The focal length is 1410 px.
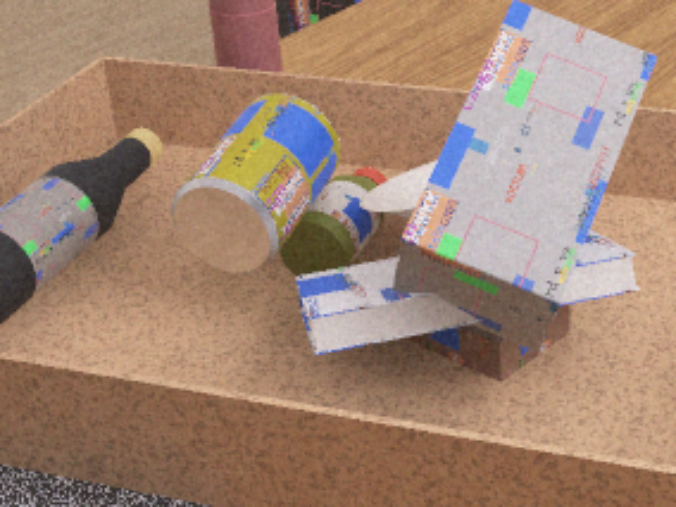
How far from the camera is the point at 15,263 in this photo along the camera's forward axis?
3.080 feet

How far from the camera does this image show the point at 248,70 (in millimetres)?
1122

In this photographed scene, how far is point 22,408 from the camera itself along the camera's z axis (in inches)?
31.63

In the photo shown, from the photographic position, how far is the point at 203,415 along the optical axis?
75.1cm

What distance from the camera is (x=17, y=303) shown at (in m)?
0.946

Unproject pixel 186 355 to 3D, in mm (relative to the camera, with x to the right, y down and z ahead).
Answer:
(-93, 63, 906)

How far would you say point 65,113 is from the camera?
3.711ft

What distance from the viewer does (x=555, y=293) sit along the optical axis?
0.732 meters

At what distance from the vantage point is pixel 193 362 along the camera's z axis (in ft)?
2.948

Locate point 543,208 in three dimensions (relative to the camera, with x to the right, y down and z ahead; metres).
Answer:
(0.111, -0.024, 0.753)

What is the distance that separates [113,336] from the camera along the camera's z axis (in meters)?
0.934
